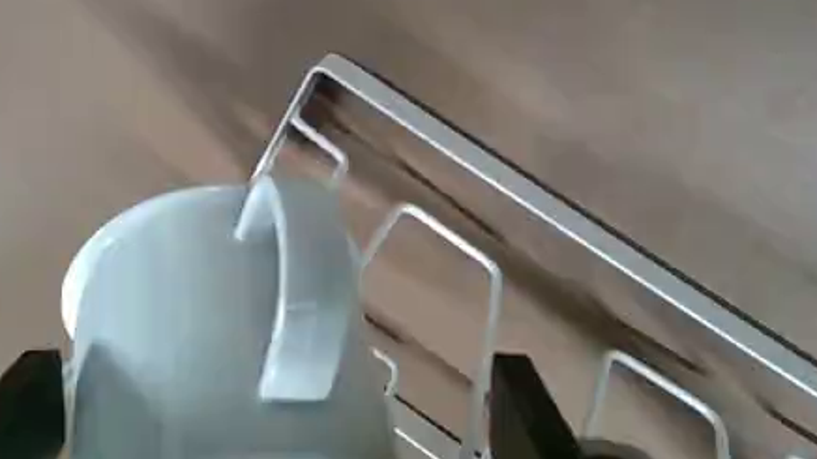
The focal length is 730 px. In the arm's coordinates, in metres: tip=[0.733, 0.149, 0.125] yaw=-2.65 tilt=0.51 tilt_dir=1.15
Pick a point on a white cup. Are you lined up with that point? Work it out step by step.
White cup: at (235, 388)
Spot straight below the gripper: (281, 363)
Offset right in the picture ≈ 0.006 m (measured parallel to the ground, though from here the point appears left of the landing spot)
Offset up in the picture ≈ 0.020 m (measured parallel to the ground, though from here the point appears below the landing spot)
Picture right, in the arm's axes = (cos(yaw), sin(yaw)) = (cos(-2.65), sin(-2.65)) = (-0.882, -0.472)
Picture up, in the arm's axes = (-sin(yaw), cos(yaw)) = (0.472, -0.882)
Move = offset right · picture right + offset up · picture up = 0.006 · (-0.882, -0.472) + 0.020 · (0.472, -0.882) = (0.004, -0.020) m
Goal = tip + move = (0.733, 0.149) + (0.004, -0.020) = (0.737, 0.129) m
Length of the move = √(0.004² + (-0.020)²) = 0.02040 m
Lined up (within 0.02 m)? 0.02040 ≥ 0.02, so no
